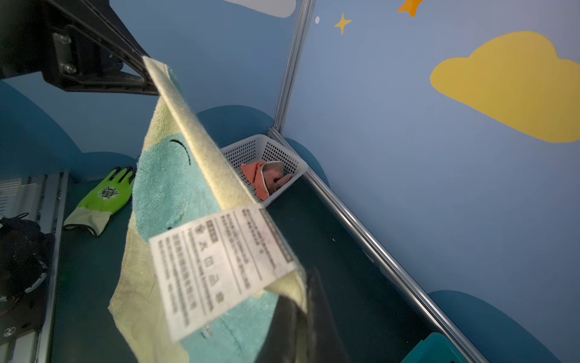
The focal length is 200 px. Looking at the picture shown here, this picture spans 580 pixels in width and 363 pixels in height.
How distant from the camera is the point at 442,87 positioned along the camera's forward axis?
1.479 feet

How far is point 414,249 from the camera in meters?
0.564

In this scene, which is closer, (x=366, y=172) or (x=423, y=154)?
(x=423, y=154)

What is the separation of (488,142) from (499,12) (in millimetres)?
218

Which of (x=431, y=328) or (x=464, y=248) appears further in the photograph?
(x=431, y=328)

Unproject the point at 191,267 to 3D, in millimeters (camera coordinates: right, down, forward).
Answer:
(-36, 33, 73)

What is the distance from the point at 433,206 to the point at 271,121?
691 millimetres

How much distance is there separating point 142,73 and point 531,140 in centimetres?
58.4

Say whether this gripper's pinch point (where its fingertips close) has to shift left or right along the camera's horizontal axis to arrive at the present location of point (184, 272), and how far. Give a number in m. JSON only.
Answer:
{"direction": "left", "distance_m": 0.037}

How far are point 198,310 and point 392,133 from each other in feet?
1.956

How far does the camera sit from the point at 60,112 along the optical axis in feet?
1.796

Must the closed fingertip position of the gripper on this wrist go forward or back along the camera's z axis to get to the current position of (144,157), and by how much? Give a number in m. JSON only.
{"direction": "forward", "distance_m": 0.062}

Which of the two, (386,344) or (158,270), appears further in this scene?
(386,344)

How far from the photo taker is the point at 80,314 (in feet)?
1.320

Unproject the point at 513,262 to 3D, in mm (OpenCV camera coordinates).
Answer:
(442, 173, 405)

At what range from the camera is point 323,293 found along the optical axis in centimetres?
8.0

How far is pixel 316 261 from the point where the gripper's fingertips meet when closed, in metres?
0.566

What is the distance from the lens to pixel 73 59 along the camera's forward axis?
0.159 m

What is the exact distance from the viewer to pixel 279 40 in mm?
741

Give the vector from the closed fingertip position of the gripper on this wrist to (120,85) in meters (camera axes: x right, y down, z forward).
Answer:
(-0.148, -0.119, 0.083)

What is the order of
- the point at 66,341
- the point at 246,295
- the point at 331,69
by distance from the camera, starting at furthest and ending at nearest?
the point at 331,69 → the point at 66,341 → the point at 246,295

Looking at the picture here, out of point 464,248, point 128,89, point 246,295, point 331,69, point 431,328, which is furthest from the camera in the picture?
point 331,69

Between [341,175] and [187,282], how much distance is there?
0.695m

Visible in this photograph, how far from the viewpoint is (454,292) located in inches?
19.69

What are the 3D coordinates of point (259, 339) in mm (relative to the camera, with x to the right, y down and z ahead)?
(-18, 92, 118)

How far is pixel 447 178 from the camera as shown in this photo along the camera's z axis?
47.2cm

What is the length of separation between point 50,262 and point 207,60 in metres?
0.620
